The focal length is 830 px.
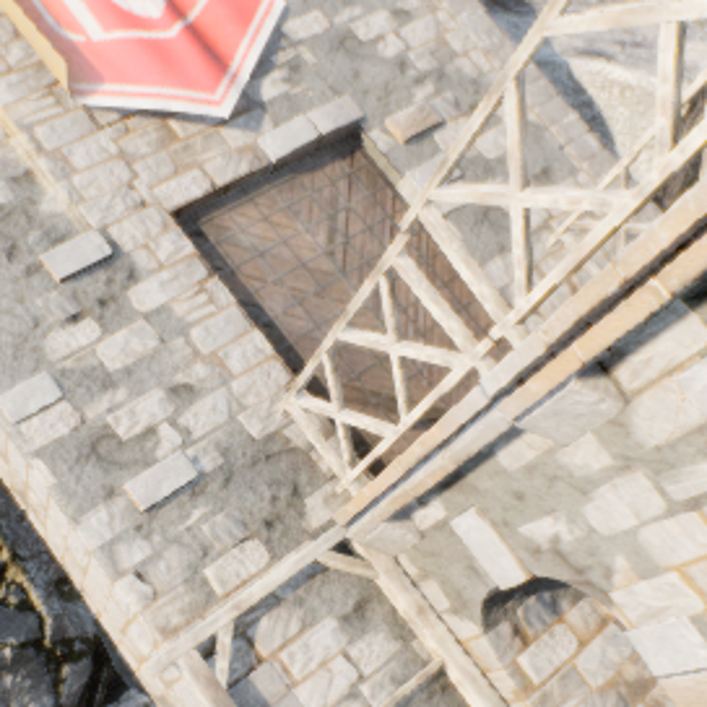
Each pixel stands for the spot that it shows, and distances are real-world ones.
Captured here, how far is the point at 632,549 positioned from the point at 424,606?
2830 millimetres

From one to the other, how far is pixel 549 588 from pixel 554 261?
4.66 metres

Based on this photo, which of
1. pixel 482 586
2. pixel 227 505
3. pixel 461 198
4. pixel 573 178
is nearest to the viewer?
pixel 461 198

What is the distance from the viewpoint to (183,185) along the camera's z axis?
10.1m

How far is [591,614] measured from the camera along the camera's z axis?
340 inches

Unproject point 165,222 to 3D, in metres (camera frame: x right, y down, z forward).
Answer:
(-2.20, -1.43, 9.78)

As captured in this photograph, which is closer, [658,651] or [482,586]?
[658,651]

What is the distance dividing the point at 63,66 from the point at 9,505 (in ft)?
16.5

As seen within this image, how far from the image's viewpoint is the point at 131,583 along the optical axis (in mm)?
7596

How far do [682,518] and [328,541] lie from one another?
3651mm

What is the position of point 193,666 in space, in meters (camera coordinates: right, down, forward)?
(-1.48, 2.92, 7.23)

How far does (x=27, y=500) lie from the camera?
8.79m

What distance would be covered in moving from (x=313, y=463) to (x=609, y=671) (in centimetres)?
366

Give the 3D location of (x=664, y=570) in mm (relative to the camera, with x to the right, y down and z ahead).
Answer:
(2124, 1556, 5993)

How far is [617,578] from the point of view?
6353mm

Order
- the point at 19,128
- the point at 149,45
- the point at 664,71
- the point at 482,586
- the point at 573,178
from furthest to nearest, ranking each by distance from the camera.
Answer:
the point at 573,178 → the point at 149,45 → the point at 19,128 → the point at 482,586 → the point at 664,71

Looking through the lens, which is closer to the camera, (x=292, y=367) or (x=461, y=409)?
(x=461, y=409)

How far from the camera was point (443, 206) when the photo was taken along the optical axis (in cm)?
1138

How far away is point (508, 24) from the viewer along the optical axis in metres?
16.0

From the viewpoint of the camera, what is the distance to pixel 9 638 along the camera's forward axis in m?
8.28

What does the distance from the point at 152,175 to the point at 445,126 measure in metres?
4.12

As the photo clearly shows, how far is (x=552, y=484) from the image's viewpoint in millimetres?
6435

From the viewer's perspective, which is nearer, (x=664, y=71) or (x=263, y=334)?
(x=664, y=71)
